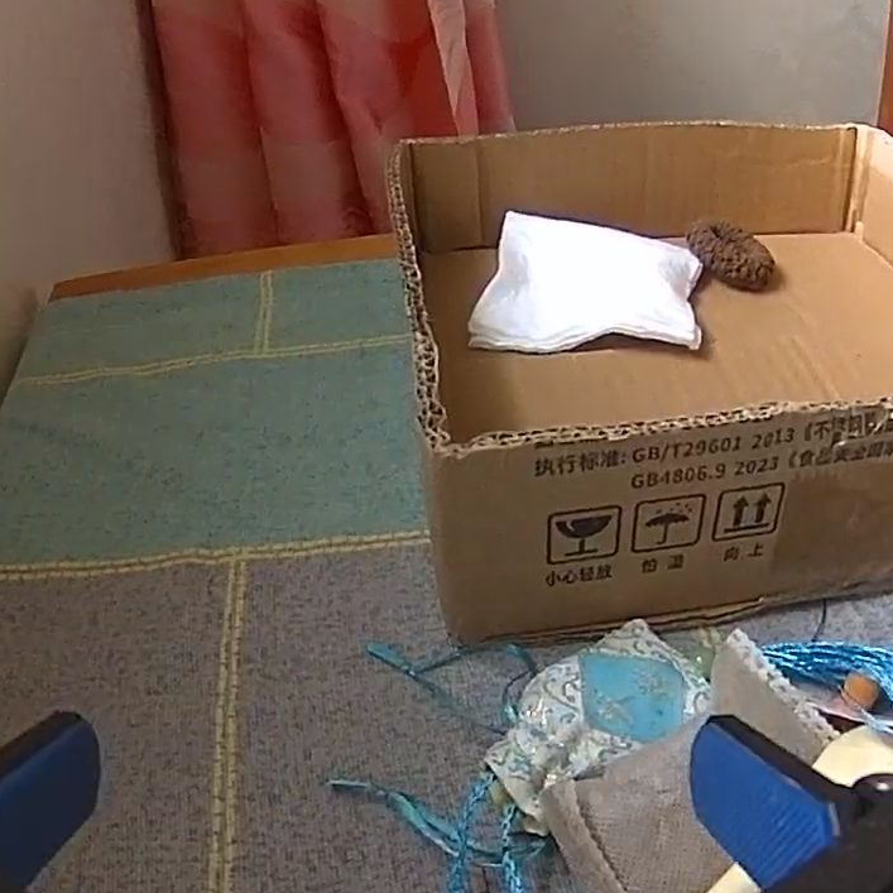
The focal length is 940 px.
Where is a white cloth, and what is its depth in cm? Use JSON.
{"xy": [570, 282], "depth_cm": 38.7}
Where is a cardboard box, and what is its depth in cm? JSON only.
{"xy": [816, 454], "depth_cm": 23.7}
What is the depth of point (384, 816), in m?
0.24
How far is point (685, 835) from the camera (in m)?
0.20
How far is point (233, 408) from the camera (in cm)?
38.1
